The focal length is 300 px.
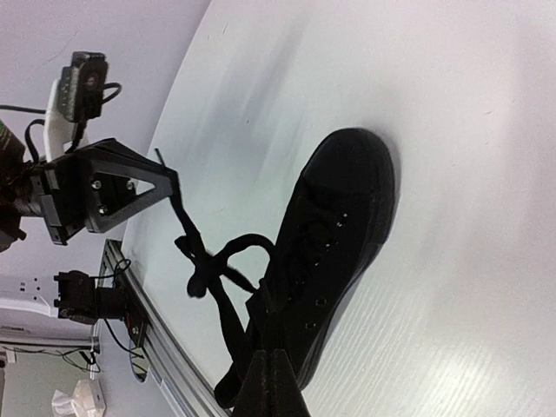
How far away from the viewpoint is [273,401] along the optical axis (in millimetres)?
65

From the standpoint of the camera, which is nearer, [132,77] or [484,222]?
[484,222]

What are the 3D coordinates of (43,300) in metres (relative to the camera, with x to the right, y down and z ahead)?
(-0.385, 0.153, 0.387)

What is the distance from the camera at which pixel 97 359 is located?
26.38 inches

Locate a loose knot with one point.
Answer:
[198,261]

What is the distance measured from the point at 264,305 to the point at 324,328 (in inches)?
2.03

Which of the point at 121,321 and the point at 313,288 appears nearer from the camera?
the point at 313,288

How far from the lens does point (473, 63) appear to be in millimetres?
182

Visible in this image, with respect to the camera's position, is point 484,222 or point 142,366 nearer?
point 484,222

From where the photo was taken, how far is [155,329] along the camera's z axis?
1.435 ft

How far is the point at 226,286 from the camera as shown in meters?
0.337

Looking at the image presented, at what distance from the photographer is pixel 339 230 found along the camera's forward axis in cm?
20.2

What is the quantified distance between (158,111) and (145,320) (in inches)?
18.14

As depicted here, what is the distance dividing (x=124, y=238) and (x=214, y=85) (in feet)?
1.345

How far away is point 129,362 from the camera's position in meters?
0.503

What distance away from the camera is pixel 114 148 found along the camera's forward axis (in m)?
0.215

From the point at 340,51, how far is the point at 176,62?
497 mm

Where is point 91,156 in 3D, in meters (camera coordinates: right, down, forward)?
(-0.134, -0.039, 0.193)
